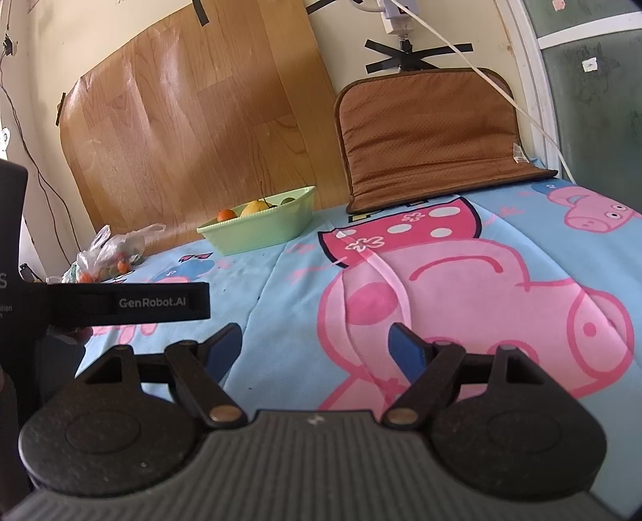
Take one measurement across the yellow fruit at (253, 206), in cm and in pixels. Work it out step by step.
Real size ~ 3.8 cm
Opposite edges: (242, 210), (266, 203)
Apparent size = sqrt((266 - 242)**2 + (210 - 203)**2) = 25 px
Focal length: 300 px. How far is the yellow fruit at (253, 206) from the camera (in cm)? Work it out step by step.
Distance from the camera = focal length * real size / apparent size = 300 * 3.8 / 25 = 45.6 cm
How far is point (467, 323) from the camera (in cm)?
16.9
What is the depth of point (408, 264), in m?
0.254
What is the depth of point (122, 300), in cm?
11.8
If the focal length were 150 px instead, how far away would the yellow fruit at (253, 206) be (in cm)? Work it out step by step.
Distance from the camera = focal length * real size / apparent size = 150 * 3.8 / 25 = 22.8 cm
